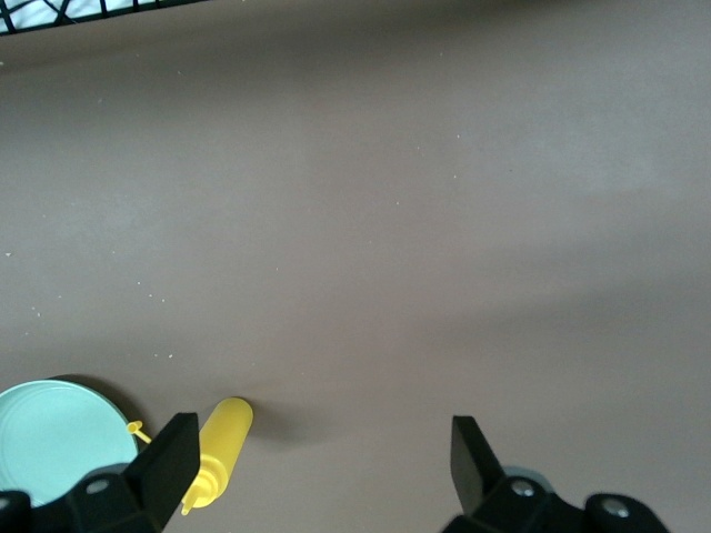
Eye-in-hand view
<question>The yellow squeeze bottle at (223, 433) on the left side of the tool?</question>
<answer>Yep</answer>
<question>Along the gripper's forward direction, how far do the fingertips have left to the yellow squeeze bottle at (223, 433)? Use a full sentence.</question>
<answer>The forward distance from the fingertips along the gripper's axis to the yellow squeeze bottle at (223, 433) is 26.7 centimetres.</answer>
